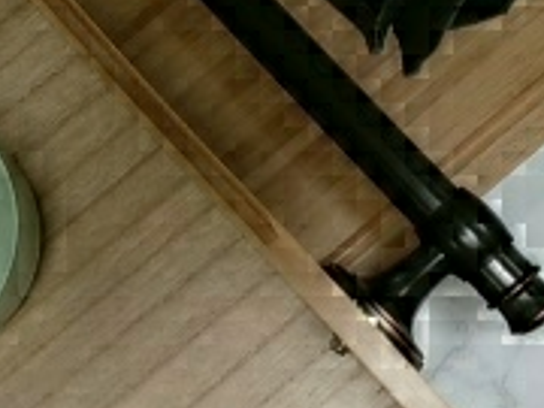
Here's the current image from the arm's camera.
[request] What is the distance between the camera and the long black bar handle seen at (315, 89)?
[reply] Around 369 mm.
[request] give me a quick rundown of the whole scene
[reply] A glossy black bar with a flared mount runs diagonally across the upper right, against light brown wood. Wood-grain surfaces fill most of the view, with part of a pale green rounded object at the left edge. A black shape pokes in at the top, and a pale marbled surface shows at the lower right.
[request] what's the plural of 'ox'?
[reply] oxen
[request] Length of the straight line joining the point at (276, 355) and the point at (149, 116)?
[reply] Around 131 mm.
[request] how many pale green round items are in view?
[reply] There is one, partly cut off at the left edge.
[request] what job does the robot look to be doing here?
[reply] It's not clear from this one frame, though the view is close to a black bar fixed to a wooden piece.
